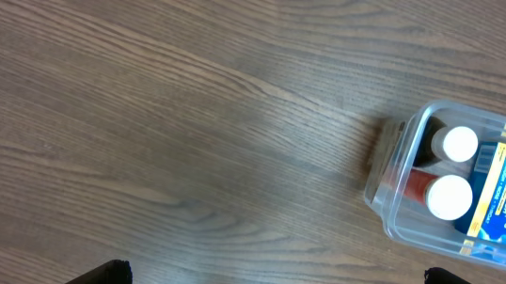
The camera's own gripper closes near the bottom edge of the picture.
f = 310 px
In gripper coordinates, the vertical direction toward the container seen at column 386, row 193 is down.
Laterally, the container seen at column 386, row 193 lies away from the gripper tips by 4.0 inches right.
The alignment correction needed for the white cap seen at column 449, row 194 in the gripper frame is 5.1 inches right and 1.7 inches down.
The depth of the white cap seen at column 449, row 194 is 8.9 inches.
